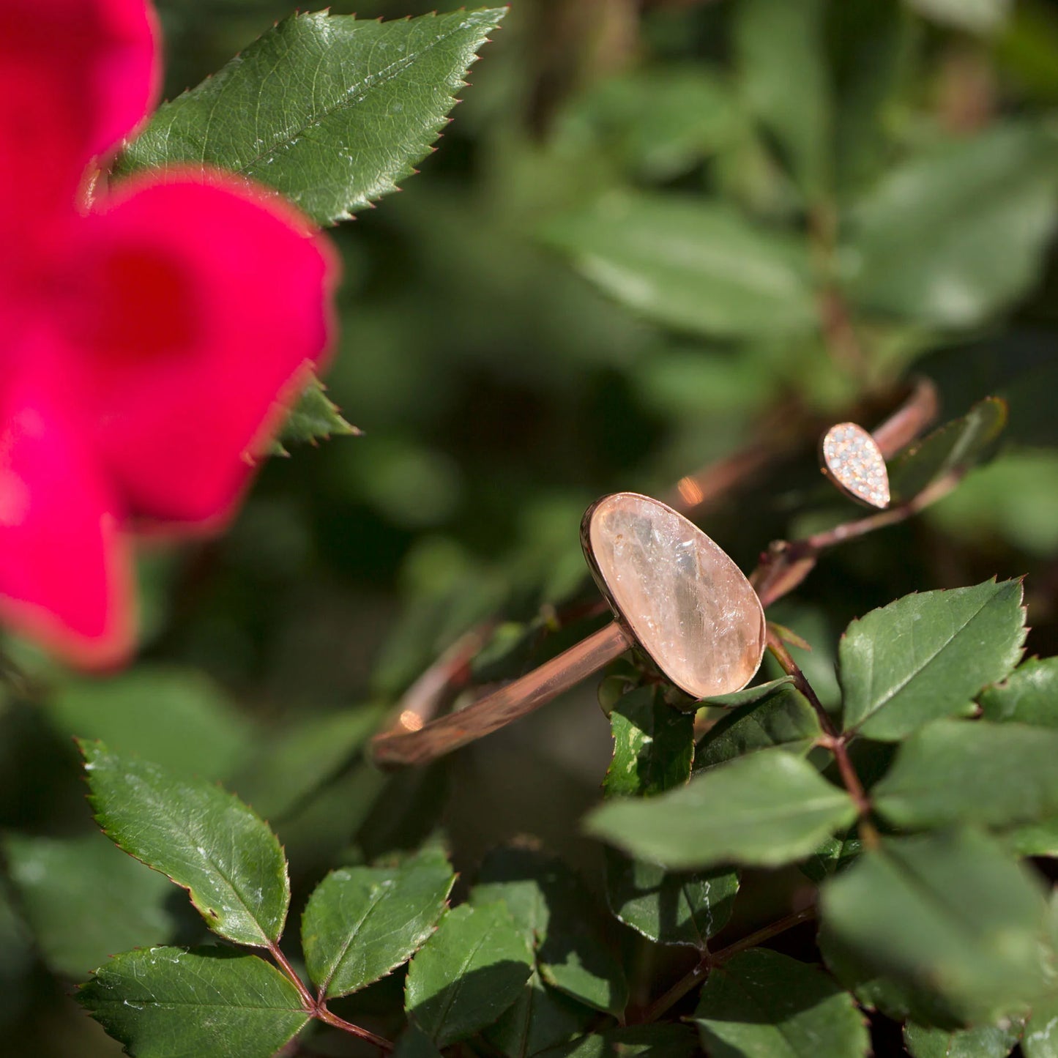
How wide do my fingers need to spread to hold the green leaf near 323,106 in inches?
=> Best guess: 0.8 inches.
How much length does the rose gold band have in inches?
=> About 2.4 inches.
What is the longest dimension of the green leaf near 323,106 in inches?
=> It's about 1.5 inches long.
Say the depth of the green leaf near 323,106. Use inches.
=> It's 5.7 inches away.
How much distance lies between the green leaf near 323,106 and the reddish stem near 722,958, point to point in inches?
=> 3.4 inches
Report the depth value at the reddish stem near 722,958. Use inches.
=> Estimated at 5.2 inches.
